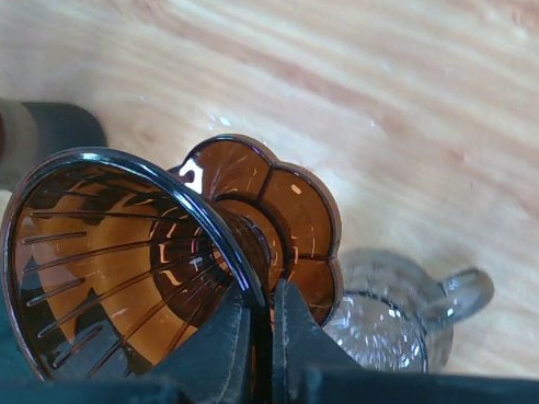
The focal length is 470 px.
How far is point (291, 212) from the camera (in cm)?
16.7
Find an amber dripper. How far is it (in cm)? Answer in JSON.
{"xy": [132, 238], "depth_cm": 18.0}
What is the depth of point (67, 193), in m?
0.154
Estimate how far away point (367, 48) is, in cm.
33.9
